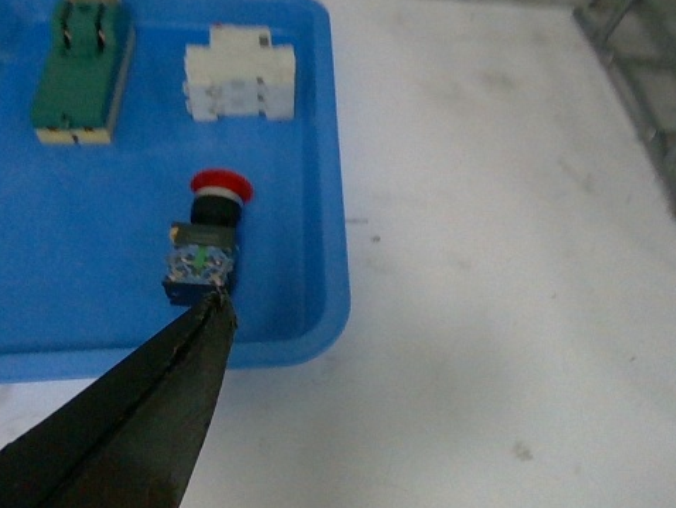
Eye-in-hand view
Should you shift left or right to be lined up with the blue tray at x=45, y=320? left
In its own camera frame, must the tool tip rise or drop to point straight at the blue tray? down
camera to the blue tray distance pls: 303 millimeters
